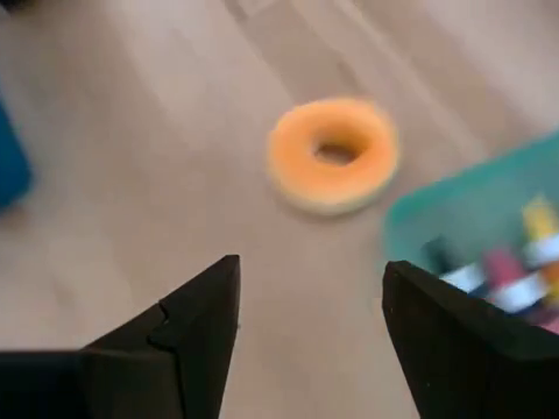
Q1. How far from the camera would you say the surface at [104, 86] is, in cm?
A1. About 33.4 cm.

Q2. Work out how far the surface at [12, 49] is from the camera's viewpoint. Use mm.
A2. About 350 mm.

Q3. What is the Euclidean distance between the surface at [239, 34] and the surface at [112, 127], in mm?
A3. About 138 mm.

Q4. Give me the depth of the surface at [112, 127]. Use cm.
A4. About 32.5 cm.

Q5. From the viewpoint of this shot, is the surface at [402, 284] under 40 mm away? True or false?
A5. False.

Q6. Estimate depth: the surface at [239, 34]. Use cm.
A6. About 33.4 cm.

